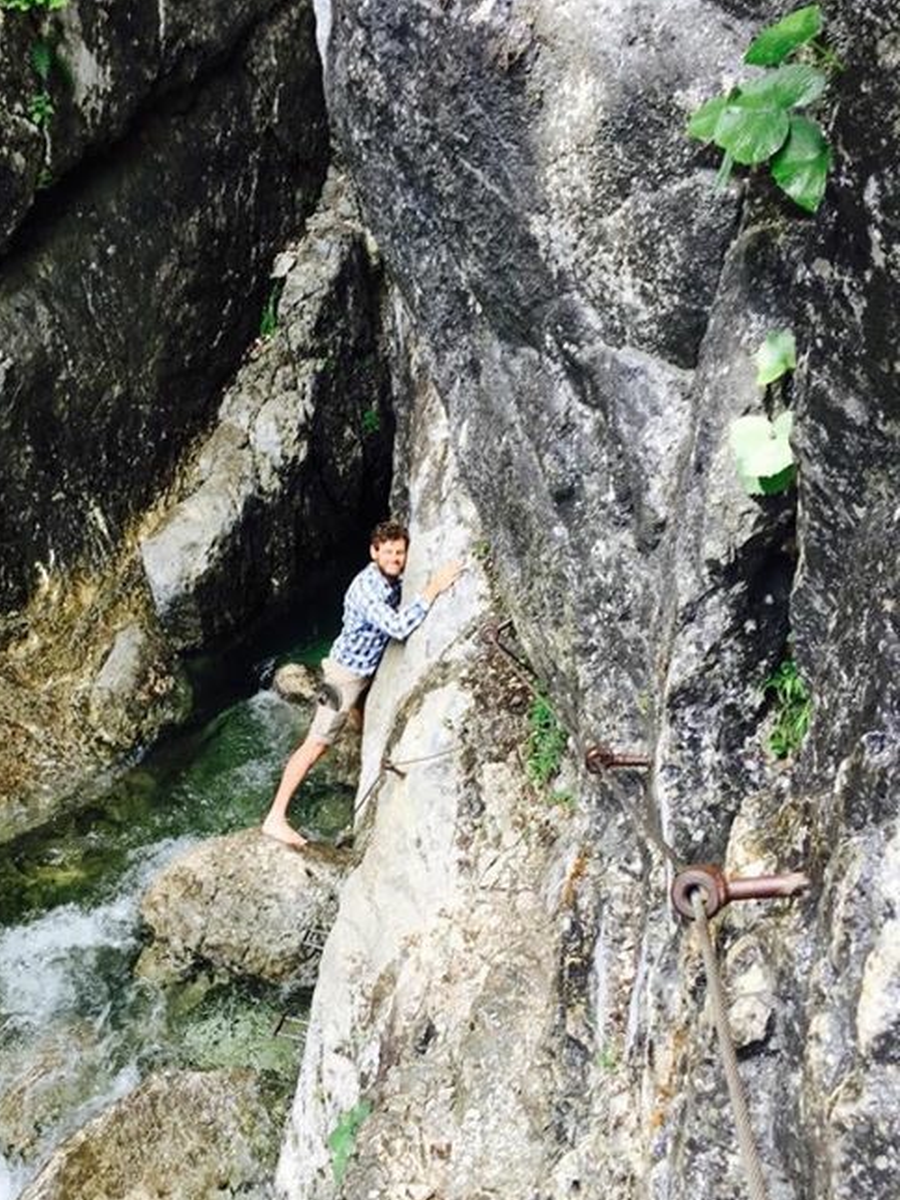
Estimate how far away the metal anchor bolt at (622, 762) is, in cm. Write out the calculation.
Opposite edges: (584, 759), (652, 764)
True size ≈ 28.0 cm
Size in the image = √((652 − 584)² + (764 − 759)²) = 68 px
Focal length ≈ 1290 px
Depth = focal length × true size / size in the image = 1290 × 28.0 / 68 = 531.2 cm
